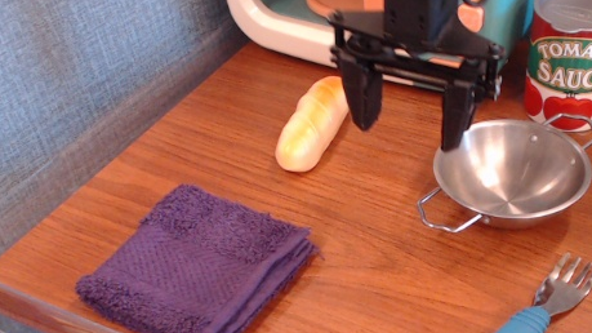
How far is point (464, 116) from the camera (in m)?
0.439
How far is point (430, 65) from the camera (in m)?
0.444
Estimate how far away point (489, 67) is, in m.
0.425
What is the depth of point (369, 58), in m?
0.448
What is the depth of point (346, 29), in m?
0.437
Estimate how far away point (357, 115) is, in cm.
46.8
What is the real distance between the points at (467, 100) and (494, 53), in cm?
2.9
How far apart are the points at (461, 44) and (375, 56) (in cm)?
5.3
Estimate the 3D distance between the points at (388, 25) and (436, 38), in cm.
2.7
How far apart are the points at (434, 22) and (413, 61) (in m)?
0.037
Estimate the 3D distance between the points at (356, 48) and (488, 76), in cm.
7.7
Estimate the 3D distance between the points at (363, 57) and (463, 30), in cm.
5.9
